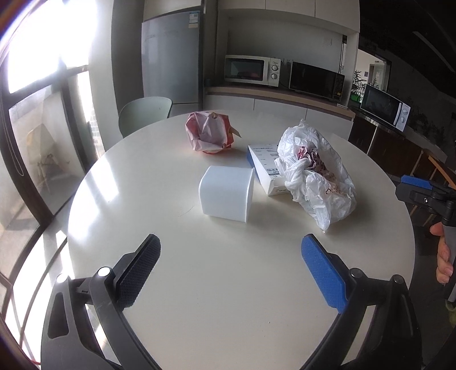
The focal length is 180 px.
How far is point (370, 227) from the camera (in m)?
0.213
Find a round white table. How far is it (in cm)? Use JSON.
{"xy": [159, 284], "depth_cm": 15.2}
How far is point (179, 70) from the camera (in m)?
1.031
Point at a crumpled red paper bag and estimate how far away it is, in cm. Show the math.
Pixel: (209, 133)
Edges: (188, 138), (230, 123)
Apparent span = sqrt((230 - 188)^2 + (138 - 123)^2) = 45 px
Actual span: about 8.8 cm
Distance from the camera = focal length * actual span / apparent span = 180 * 8.8 / 45 = 35.2 cm
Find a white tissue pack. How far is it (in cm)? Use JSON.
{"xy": [226, 196], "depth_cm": 20.1}
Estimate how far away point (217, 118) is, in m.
0.329
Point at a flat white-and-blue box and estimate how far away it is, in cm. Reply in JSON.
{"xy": [266, 168], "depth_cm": 27.0}
